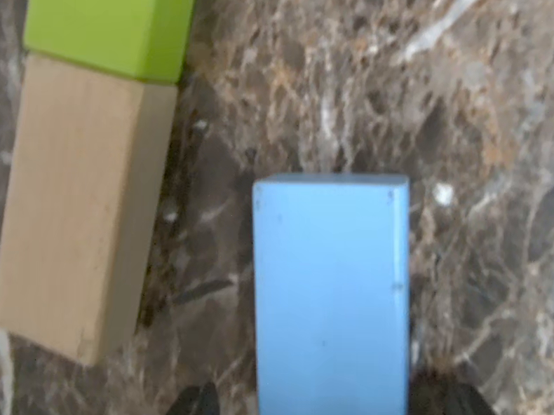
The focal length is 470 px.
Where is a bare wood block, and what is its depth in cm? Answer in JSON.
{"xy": [92, 128], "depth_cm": 9.8}
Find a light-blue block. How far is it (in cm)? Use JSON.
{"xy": [330, 224], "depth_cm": 8.6}
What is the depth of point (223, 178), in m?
0.11
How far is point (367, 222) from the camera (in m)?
0.08
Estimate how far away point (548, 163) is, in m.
0.09
